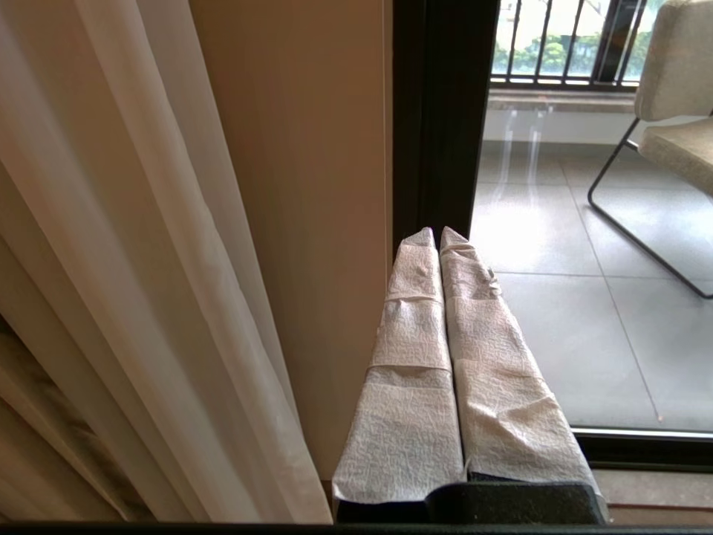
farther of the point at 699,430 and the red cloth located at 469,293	Not in frame
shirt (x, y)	Not visible
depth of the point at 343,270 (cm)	62.3
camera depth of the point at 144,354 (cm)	47.1
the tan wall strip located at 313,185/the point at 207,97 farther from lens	tan wall strip located at 313,185
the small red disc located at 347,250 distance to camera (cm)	Not visible
